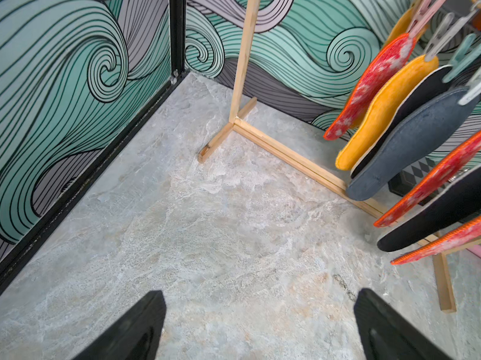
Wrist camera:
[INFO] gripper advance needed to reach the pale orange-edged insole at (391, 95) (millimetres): 305
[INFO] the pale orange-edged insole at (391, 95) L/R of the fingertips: right
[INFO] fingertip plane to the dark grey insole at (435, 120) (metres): 0.250
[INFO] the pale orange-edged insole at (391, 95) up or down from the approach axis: up
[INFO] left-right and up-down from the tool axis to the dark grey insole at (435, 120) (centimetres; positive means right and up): [+26.8, +3.0]
